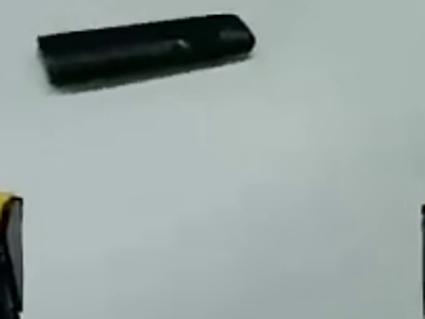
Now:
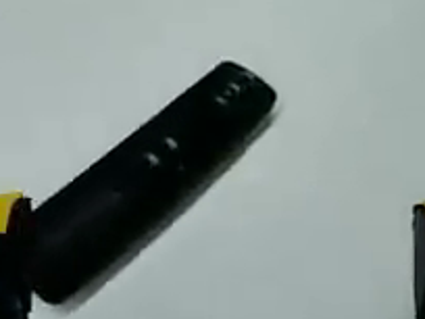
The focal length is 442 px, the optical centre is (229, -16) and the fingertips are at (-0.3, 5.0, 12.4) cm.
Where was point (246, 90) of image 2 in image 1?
[240, 39]
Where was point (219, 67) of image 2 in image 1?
[229, 16]
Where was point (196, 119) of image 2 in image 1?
[201, 41]
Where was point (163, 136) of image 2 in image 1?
[177, 38]
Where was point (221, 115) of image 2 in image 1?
[217, 45]
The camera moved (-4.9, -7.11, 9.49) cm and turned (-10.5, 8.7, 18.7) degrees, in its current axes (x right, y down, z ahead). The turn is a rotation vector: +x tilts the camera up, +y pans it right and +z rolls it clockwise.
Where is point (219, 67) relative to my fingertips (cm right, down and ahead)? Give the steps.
In image 1: (229, 16)
Lens distortion: small
With the camera's turn undone = (229, 16) rotated by (10.5, -8.7, -18.7) degrees = (159, -55)
Shift in y = -55 - 67 = -122 px
Pixels from centre = -55 - (-16) = -39 px
Depth = (focal length * move down - pixels from centre * move ahead) / shift = (442 * (-7.11) - (-39) * 9.49) / (-122) = (-3142.62 - (-370.11)) / (-122) = -2772.51 / (-122) = 22.7 cm
Right of the camera = (x - centre x) * depth / focal length = (219 - 229) * 22.7 / 442 = -0.5 cm
Down from the camera = (y - centre y) * depth / focal length = (67 - (-16)) * 22.7 / 442 = 4.3 cm
From the fingertips = (right, down, depth) - fingertips = (-0.5, 4.3, 22.7) - (-0.3, 5.0, 12.4) = (-0.2, -0.7, 10.3) cm
Between the fingers? no
